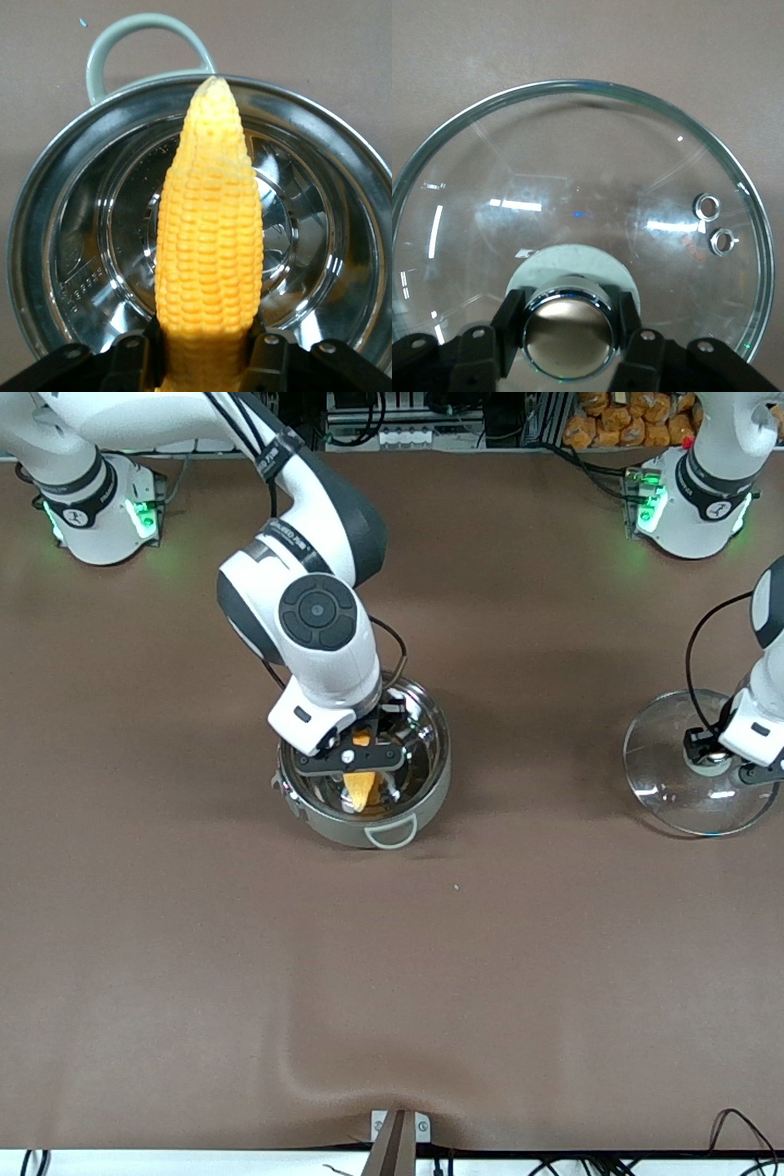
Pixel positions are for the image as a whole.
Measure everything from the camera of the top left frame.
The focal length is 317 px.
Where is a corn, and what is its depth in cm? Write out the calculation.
Pixel: (210, 229)
Edge pixels: (157, 234), (262, 234)
Size in pixels = 262 - 157 = 105 px
Physical size ≈ 4.2 cm
Distance = focal length · physical size / size in pixels = 317 · 4.2 / 105 = 12.7 cm
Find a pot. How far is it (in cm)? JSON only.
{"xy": [375, 246], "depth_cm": 18.0}
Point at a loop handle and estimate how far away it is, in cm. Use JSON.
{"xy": [143, 41], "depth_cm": 27.4}
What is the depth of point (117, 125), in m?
0.16
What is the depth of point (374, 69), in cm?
27.1
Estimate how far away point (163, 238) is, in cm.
12.5
